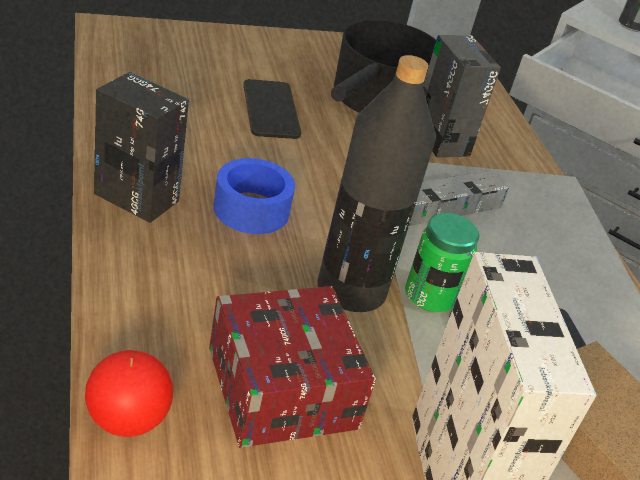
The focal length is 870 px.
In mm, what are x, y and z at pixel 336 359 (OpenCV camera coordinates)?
(16, 119, 868)

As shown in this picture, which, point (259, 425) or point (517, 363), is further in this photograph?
point (259, 425)

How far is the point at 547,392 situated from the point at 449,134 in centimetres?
71.6

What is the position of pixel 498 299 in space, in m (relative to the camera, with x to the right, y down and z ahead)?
(0.151, 0.050, 0.737)

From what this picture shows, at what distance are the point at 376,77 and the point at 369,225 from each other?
466 mm

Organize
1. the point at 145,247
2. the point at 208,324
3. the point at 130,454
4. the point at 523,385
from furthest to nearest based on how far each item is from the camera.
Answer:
the point at 145,247 → the point at 208,324 → the point at 130,454 → the point at 523,385

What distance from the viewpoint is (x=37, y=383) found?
64.49 inches

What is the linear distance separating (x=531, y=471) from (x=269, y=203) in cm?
50.2

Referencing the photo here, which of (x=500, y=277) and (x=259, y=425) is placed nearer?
(x=500, y=277)

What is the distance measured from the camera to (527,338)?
70.6cm

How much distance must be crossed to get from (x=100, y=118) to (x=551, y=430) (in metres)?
0.646

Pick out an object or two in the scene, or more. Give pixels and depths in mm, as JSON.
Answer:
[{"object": "box", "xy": [459, 196], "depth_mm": 1204}]

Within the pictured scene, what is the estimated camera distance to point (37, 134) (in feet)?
7.383

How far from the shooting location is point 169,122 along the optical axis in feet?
3.392

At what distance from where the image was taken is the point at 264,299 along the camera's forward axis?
3.005ft

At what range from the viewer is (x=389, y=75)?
1354mm

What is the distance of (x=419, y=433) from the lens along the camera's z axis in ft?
2.946

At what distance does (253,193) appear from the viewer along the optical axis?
46.89 inches
